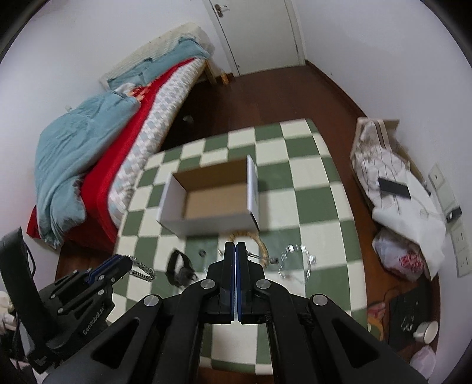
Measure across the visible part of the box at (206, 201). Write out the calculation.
Actual span ~ 13.6 cm
Opposite edges: (204, 166), (209, 234)
Apparent span = sqrt((209 - 204)**2 + (234 - 166)**2) = 68 px
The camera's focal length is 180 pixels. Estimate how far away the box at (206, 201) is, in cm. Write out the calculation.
Depth = focal length * actual span / apparent span = 180 * 13.6 / 68 = 36.0 cm
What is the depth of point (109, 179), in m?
0.527
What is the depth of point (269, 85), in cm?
153.6
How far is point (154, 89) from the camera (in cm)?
100.3
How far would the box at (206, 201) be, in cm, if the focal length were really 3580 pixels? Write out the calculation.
Depth = focal length * actual span / apparent span = 3580 * 13.6 / 68 = 716.0 cm
